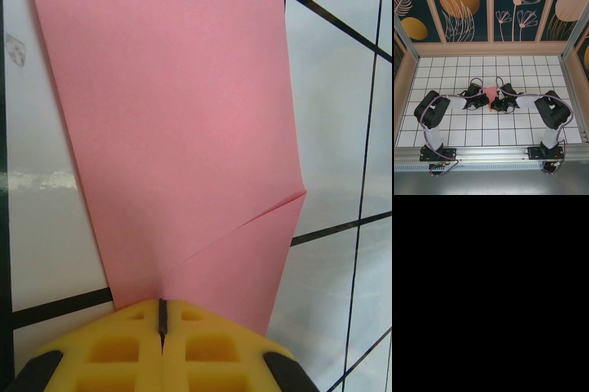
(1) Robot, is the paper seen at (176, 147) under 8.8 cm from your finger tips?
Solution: yes
